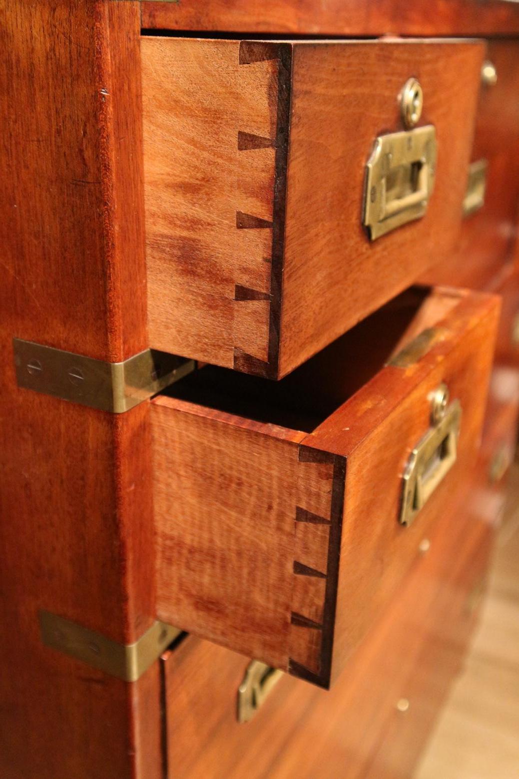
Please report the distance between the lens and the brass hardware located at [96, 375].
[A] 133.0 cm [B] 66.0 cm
B
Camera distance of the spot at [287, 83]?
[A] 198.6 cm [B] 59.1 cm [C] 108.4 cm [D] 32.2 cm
B
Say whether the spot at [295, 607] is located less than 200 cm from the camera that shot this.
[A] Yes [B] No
A
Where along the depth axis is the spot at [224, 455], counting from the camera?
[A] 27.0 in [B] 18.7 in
A
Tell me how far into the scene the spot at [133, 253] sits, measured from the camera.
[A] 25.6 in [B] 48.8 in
A
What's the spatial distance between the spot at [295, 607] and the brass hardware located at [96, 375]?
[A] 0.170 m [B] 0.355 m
A
